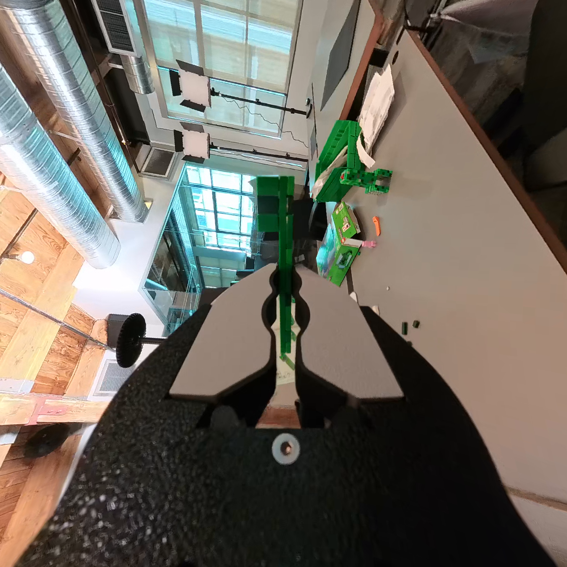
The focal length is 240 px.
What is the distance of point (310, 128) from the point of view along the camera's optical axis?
5.362ft

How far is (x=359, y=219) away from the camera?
3.038 feet

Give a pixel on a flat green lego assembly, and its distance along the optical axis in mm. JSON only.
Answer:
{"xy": [284, 233], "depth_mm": 112}

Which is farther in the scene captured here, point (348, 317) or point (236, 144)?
point (236, 144)

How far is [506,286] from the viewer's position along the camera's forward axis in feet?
1.23

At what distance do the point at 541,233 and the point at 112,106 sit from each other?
432.1 cm

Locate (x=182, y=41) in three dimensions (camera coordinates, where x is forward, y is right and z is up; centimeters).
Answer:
(337.2, -143.4, 343.5)

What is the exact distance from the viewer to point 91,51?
8.572 feet

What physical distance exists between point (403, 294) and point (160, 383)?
0.66 meters

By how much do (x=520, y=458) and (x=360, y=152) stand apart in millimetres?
905

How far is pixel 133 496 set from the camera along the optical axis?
4.3cm

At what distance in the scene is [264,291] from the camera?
10.3 cm

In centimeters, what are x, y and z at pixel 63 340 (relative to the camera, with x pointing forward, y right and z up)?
(317.5, -294.2, -76.3)

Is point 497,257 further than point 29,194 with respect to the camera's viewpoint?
No

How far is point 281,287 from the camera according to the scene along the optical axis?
0.12 meters

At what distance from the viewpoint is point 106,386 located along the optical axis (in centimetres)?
346.7

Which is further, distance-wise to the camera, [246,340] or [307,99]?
[307,99]

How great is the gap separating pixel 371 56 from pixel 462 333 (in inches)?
53.08
